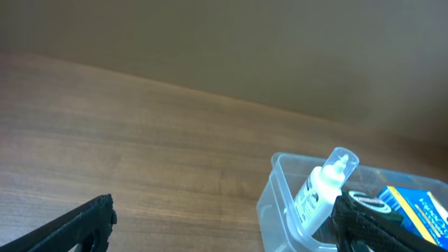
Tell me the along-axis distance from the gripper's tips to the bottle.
139mm.
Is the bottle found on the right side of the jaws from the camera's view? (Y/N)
Y.
